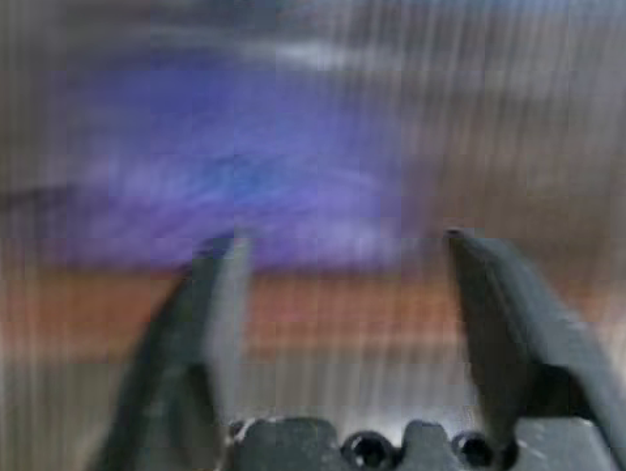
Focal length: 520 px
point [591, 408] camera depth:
7.2 cm
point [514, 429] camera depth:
6.7 cm
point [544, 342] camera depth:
7.5 cm
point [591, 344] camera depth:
7.6 cm
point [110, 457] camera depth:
7.2 cm
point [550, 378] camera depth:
7.4 cm
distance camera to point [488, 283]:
9.0 cm
